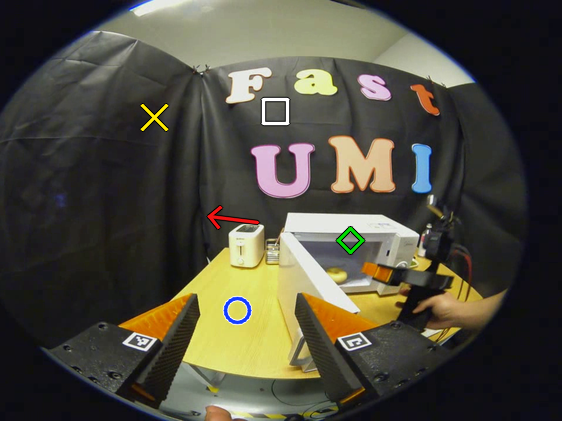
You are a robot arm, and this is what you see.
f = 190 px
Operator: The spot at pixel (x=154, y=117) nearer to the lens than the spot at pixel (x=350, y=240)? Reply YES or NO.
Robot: NO
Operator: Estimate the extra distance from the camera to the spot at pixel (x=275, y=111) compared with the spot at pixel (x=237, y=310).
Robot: ~41.3 centimetres
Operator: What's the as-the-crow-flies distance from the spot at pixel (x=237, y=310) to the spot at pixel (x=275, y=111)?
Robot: ~104.0 centimetres
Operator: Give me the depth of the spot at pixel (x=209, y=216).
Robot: ~101.1 centimetres
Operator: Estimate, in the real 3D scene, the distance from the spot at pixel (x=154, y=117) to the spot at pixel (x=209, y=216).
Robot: ~67.9 centimetres
